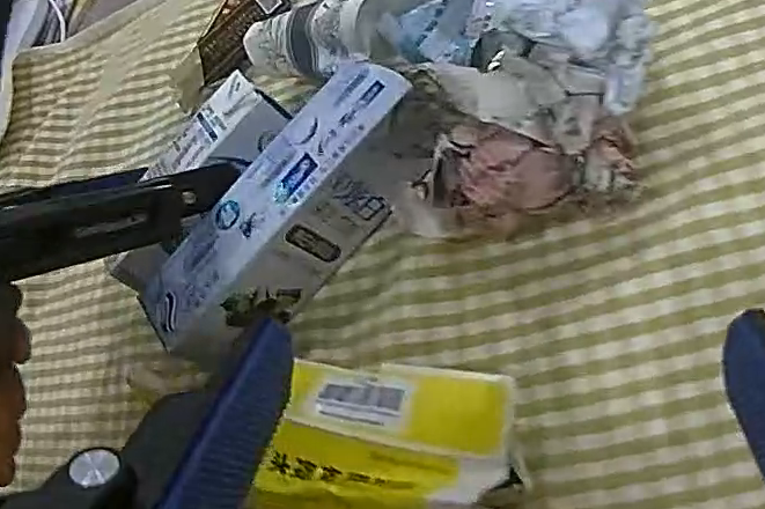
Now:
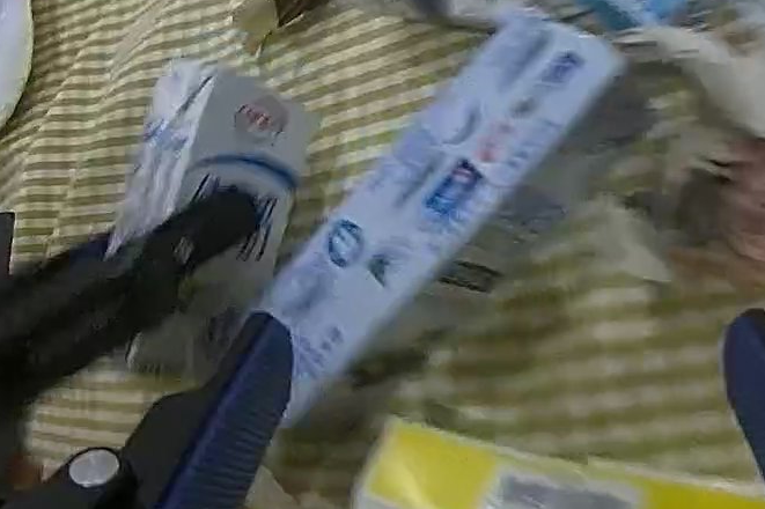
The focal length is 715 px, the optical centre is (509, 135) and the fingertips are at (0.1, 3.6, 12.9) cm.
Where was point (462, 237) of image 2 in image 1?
[301, 205]
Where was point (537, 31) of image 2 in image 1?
[359, 69]
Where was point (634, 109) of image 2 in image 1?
[432, 126]
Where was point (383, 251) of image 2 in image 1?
[251, 218]
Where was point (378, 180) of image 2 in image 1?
[252, 172]
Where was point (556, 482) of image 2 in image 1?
[359, 383]
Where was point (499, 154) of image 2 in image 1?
[328, 149]
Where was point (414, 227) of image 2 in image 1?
[272, 200]
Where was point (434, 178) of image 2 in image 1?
[287, 168]
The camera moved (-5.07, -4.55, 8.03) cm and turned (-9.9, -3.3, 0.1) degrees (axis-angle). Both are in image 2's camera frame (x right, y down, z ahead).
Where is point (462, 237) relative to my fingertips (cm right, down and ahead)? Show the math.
Match in image 1: (301, 205)
Lens distortion: small
Corrected for the turn = (301, 205) rotated by (9.9, 3.3, -0.1) degrees = (345, 81)
Shift in y = 81 − 237 = -156 px
Pixels from centre = 81 − 135 = -54 px
Depth = (focal length × move down − pixels from centre × move ahead) ÷ shift = (715 × (-4.55) − (-54) × 8.03) ÷ (-156) = (-3253.25 − (-433.62)) ÷ (-156) = -2819.63 ÷ (-156) = 18.1 cm
Right of the camera = (x − centre x) × depth ÷ focal length = (462 − 509) × 18.1 ÷ 715 = -1.2 cm
Down from the camera = (y − centre y) × depth ÷ focal length = (237 − 135) × 18.1 ÷ 715 = 2.6 cm
From the fingertips = (right, down, depth) − fingertips = (-1.2, 2.6, 18.1) − (0.1, 3.6, 12.9) = (-1.3, -1.0, 5.2) cm
Would the fingertips close on that exact spot? no
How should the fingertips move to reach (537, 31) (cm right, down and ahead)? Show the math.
Match in image 1: (359, 69)
Lens distortion: small
Corrected for the turn = (359, 69) rotated by (9.9, 3.3, -0.1) degrees = (397, -57)
Shift in x = 397 − 537 = -140 px
Pixels from centre = 397 − 509 = -112 px
Depth = (focal length × move right − pixels from centre × move ahead) ÷ shift = (715 × (-5.07) − (-112) × 8.03) ÷ (-140) = (-3625.05 − (-899.36)) ÷ (-140) = -2725.69 ÷ (-140) = 19.5 cm
Right of the camera = (x − centre x) × depth ÷ focal length = (537 − 509) × 19.5 ÷ 715 = 0.8 cm
Down from the camera = (y − centre y) × depth ÷ focal length = (31 − 135) × 19.5 ÷ 715 = -2.8 cm
From the fingertips = (right, down, depth) − fingertips = (0.8, -2.8, 19.5) − (0.1, 3.6, 12.9) = (0.7, -6.4, 6.6) cm
Would the fingertips close on that exact spot? no
